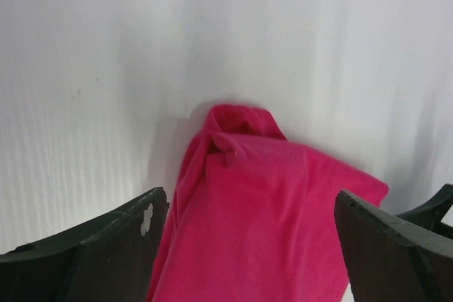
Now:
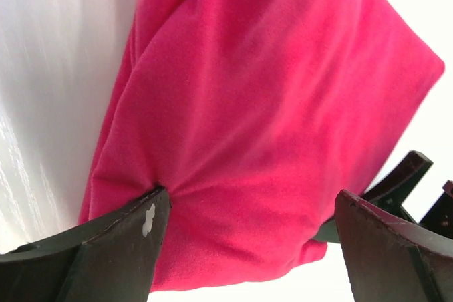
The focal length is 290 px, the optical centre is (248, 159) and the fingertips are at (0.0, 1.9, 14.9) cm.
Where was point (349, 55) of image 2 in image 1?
[305, 193]
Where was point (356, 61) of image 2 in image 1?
[311, 195]
